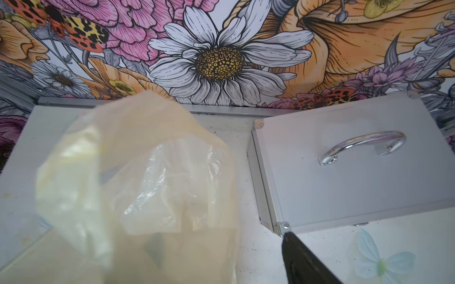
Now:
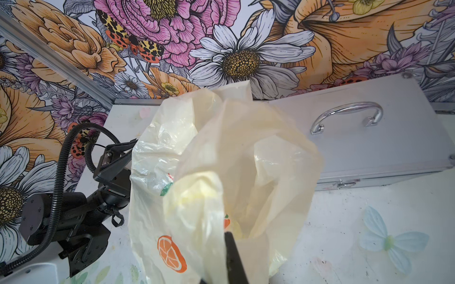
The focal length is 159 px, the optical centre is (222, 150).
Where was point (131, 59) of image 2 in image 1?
[55, 43]
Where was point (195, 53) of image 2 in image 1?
[157, 45]
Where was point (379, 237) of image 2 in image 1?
[372, 262]
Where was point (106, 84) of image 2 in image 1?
[20, 76]
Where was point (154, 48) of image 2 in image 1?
[93, 31]
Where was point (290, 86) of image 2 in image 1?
[274, 93]
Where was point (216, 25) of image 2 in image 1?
[189, 7]
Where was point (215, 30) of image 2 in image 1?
[186, 15]
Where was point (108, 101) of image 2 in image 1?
[26, 100]
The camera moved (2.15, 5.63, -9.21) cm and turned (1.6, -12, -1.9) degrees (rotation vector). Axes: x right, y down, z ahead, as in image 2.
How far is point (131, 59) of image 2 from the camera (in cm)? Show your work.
Same point in image 1: (55, 43)
Lens distortion: small, but non-square pixels can throw off triangulation
Depth ≈ 49.1 cm
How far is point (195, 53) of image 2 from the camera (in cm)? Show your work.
Same point in image 1: (157, 45)
Lens distortion: small, but non-square pixels can throw off triangulation
Depth ≈ 42.1 cm
